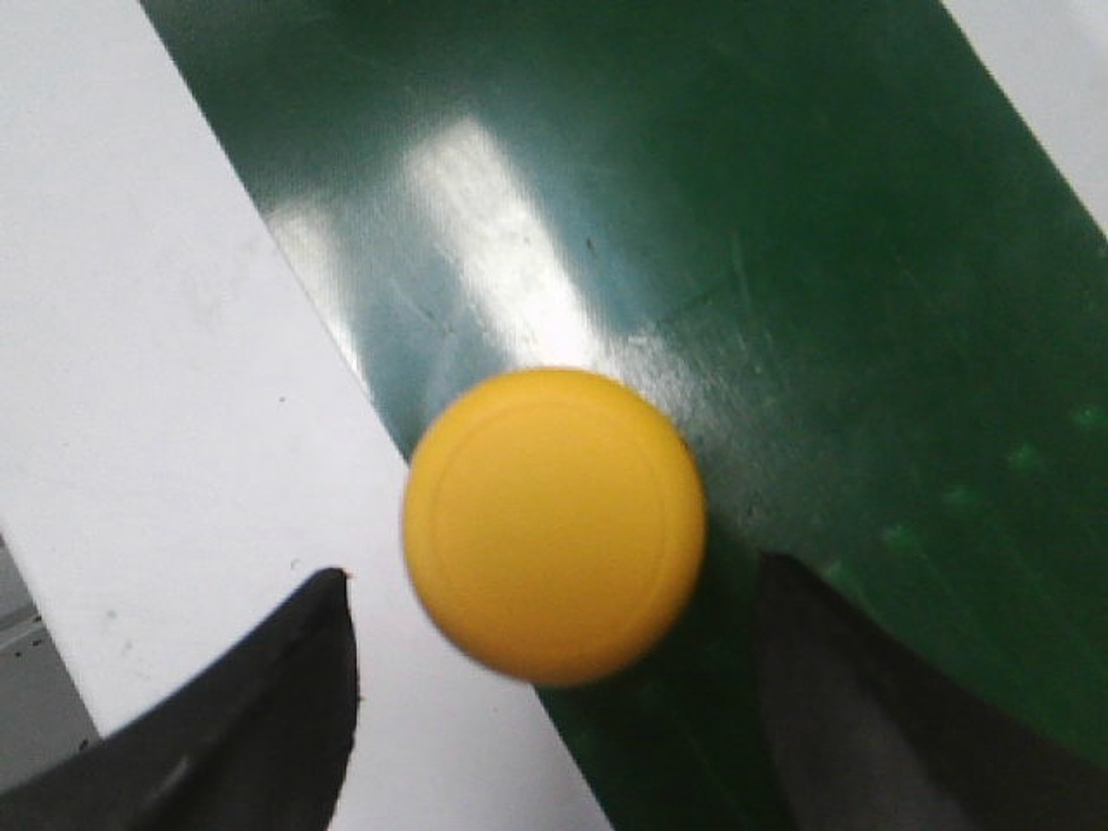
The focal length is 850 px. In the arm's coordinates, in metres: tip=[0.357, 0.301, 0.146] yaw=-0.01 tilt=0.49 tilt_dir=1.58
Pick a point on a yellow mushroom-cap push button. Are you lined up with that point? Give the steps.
Yellow mushroom-cap push button: at (554, 521)
Spot straight below the gripper: (570, 629)
Gap right in the picture ≈ -0.001 m
Gap up in the picture ≈ 0.014 m
Picture right, in the arm's axes = (cos(yaw), sin(yaw)) = (cos(-0.01), sin(-0.01)) = (1.000, -0.010)
Picture up, in the arm's axes = (-sin(yaw), cos(yaw)) = (0.010, 1.000)
Move = gap right × picture right + gap up × picture up = -0.001 × (1.000, -0.010) + 0.014 × (0.010, 1.000) = (-0.001, 0.014) m
New position = tip + move = (0.357, 0.301) + (-0.001, 0.014) = (0.356, 0.315) m
Length of the move = √((-0.001)² + 0.014²) = 0.014 m
Lined up (within 0.02 m)? 0.014 < 0.02, so yes
